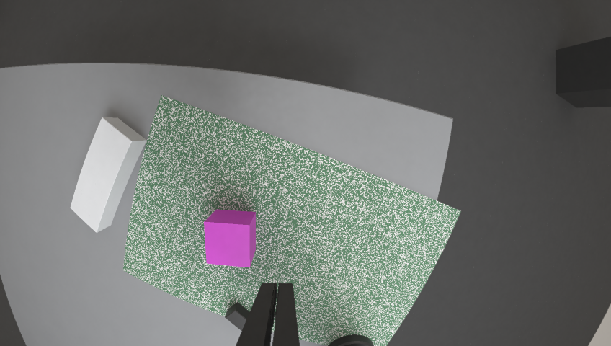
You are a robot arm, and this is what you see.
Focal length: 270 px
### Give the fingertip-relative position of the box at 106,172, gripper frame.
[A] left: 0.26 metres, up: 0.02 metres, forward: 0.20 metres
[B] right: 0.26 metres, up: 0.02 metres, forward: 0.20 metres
A

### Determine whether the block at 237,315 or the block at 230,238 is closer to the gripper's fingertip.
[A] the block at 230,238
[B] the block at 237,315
A

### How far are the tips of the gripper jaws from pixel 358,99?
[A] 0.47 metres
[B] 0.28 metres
B

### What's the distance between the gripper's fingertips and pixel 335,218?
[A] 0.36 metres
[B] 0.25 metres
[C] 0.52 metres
B

